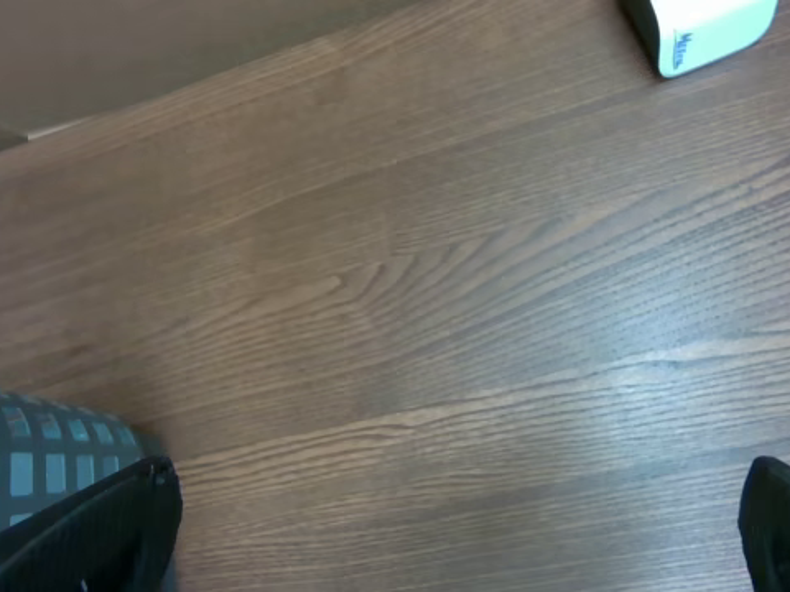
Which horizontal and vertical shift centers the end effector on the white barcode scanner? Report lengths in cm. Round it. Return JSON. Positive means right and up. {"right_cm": 18, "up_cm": 8}
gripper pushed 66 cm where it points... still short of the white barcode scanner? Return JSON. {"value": false}
